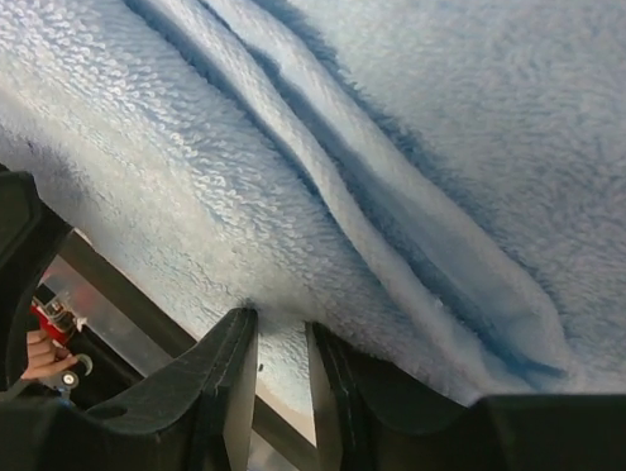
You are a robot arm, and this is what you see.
[request] The surface at (x=143, y=48) — depth? (Unit: inches)
[reply] 4.2
[request] distance from camera to the surface at (x=554, y=351)? (Unit: inches)
[reply] 4.0
[request] What distance separates the surface at (x=490, y=329) from the surface at (x=143, y=48)? (Unit: inches)
[reply] 3.8
[request] Please tell me the depth of the surface at (x=417, y=410) as seen from the camera. (Unit: inches)
[reply] 2.8
[request] camera to the surface at (x=490, y=329) distance pls
(Unit: inches)
[reply] 4.3
[request] Depth-wise, the surface at (x=582, y=77) or the surface at (x=276, y=137): which comes first?
[reply] surface at (x=582, y=77)
[request] How far are the surface at (x=417, y=410) and the surface at (x=296, y=375) from each other? (Unit: inches)
[reply] 3.6
[request] Camera distance of the surface at (x=296, y=375)? (Unit: inches)
[reply] 6.3
